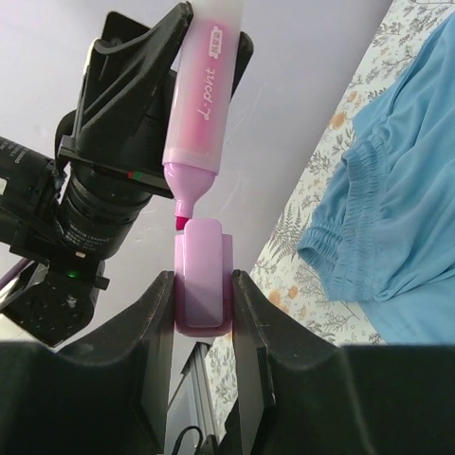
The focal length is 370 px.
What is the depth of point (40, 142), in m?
0.593
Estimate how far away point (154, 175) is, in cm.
20.5
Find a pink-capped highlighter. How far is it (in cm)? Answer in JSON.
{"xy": [209, 47], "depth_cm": 14.6}
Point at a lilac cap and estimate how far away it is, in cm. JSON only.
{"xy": [203, 248], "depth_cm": 13.9}
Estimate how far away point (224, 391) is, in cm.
63.2
